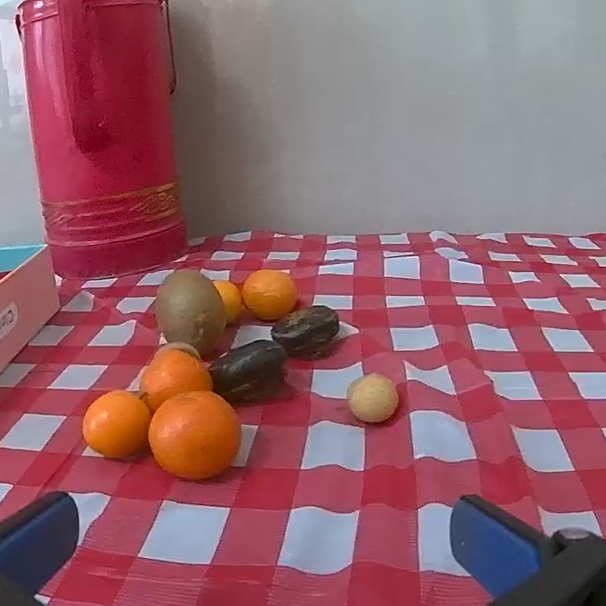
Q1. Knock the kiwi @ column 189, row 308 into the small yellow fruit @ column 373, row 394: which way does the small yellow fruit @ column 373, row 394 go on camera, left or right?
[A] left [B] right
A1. [B] right

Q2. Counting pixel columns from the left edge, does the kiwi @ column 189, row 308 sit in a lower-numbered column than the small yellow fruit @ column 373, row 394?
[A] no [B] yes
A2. [B] yes

